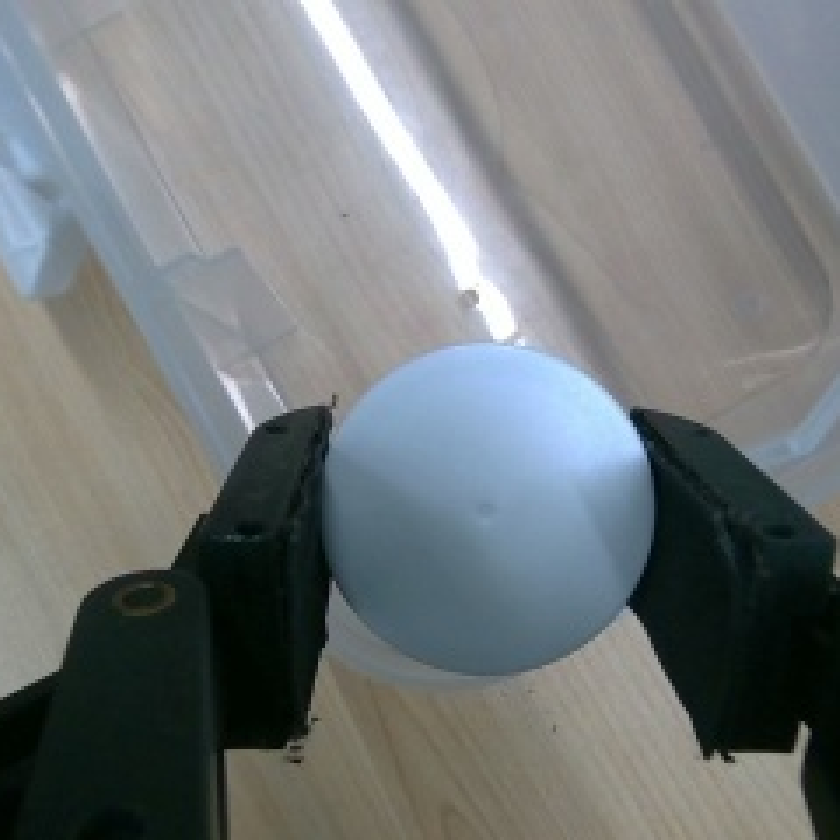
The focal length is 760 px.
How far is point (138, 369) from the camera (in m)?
0.24
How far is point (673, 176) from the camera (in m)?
0.25
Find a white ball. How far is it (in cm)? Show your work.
Pixel: (488, 463)
Edge pixels: (490, 344), (490, 673)
Apparent span = 673 - 344 = 329 px
Real span ≈ 3.7 cm
Distance = focal length * real span / apparent span = 760 * 3.7 / 329 = 8.5 cm
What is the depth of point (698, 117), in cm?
25.0
